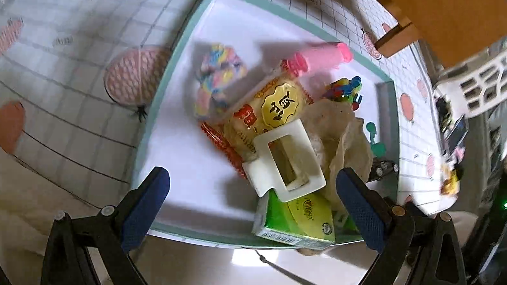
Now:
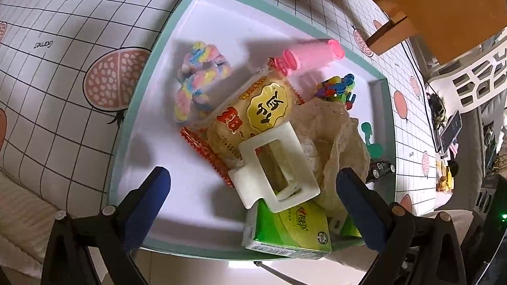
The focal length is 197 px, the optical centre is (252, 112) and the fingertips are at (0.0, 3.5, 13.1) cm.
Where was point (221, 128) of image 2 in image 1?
[238, 123]
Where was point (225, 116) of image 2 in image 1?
[241, 113]
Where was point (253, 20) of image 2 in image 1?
[267, 23]
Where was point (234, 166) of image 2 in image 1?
[248, 159]
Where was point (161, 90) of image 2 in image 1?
[181, 88]
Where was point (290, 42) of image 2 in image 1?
[302, 45]
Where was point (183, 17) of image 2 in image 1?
[201, 19]
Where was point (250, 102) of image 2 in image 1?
[264, 101]
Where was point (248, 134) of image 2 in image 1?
[261, 130]
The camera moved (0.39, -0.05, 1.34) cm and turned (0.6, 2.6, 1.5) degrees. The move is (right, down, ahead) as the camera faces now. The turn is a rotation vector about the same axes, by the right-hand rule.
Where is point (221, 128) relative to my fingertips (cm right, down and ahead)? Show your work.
Match in image 1: (238, 123)
Lens distortion: small
Corrected for the turn = (238, 123) rotated by (-0.6, -2.6, -1.5) degrees = (229, 126)
Disparity in x = 229 - 221 = 8 px, too small to triangulate
Depth by eye ≈ 12.8 cm
Right of the camera = (x - centre x) × depth / focal length = (221 - 252) × 12.8 / 197 = -2.0 cm
Down from the camera = (y - centre y) × depth / focal length = (128 - 112) × 12.8 / 197 = 1.0 cm
Offset = (right, down, depth) - fingertips = (-2.0, 1.0, 12.8) - (0.0, 3.5, 13.1) = (-2.0, -2.5, -0.3) cm
Between the fingers? no
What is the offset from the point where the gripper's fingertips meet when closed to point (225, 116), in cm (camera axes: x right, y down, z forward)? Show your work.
Match in image 1: (241, 113)
Lens distortion: small
Corrected for the turn = (241, 113) rotated by (-0.6, -2.6, -1.5) degrees = (232, 115)
Disparity in x = 232 - 225 = 7 px, too small to triangulate
Depth by eye ≈ 13.1 cm
Right of the camera = (x - centre x) × depth / focal length = (225 - 252) × 13.1 / 197 = -1.8 cm
Down from the camera = (y - centre y) × depth / focal length = (116 - 112) × 13.1 / 197 = 0.3 cm
Offset = (right, down, depth) - fingertips = (-1.8, 0.3, 13.1) - (0.0, 3.5, 13.1) = (-1.8, -3.2, 0.0) cm
Between the fingers? no
